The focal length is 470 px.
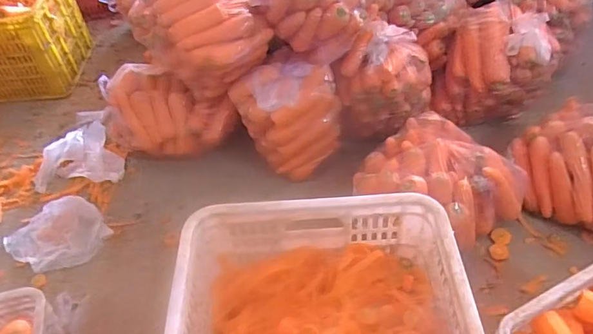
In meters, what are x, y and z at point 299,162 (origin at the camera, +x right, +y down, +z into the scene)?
(0.007, -0.010, 1.157)

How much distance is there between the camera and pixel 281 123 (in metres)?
1.081

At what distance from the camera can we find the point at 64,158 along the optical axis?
4.272 feet

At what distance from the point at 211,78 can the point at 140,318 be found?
1.842ft

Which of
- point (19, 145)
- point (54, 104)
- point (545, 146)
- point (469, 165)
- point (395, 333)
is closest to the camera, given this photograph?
point (395, 333)

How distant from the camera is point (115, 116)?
4.128 ft

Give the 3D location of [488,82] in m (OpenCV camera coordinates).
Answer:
(0.508, -0.224, 1.231)

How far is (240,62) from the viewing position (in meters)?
1.073

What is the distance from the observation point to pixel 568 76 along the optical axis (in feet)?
4.935

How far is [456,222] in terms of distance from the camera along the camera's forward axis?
90.9 cm

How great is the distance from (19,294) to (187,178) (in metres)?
0.572

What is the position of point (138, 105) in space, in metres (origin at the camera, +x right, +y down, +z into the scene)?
(-0.411, -0.160, 1.212)

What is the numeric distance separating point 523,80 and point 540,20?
14.6cm

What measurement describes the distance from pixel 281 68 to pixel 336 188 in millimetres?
354

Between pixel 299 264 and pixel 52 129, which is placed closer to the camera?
pixel 299 264

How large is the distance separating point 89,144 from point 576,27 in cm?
145.3

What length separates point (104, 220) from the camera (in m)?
1.181

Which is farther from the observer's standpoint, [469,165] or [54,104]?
[54,104]

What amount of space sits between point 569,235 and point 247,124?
0.809 meters

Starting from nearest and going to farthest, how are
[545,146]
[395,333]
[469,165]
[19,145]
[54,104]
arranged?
[395,333], [469,165], [545,146], [19,145], [54,104]

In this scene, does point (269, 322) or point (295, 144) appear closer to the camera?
point (269, 322)

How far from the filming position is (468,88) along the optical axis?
127.1 cm
